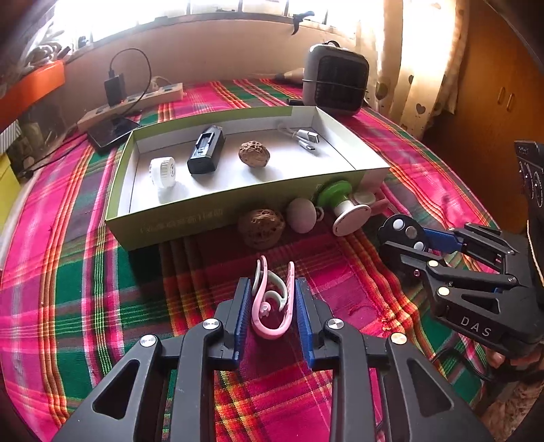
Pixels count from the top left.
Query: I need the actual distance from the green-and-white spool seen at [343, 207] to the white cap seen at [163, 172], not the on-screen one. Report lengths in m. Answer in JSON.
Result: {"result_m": 0.149}
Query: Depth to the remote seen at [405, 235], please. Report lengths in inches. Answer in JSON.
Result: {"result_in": 5.7}
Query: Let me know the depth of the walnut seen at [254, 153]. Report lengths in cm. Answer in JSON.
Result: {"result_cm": 18.2}
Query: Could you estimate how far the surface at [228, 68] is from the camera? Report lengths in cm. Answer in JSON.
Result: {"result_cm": 43.6}
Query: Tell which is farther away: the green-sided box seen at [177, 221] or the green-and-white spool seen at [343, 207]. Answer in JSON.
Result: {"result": "green-and-white spool"}
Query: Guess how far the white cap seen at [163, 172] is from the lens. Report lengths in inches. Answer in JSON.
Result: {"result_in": 6.1}
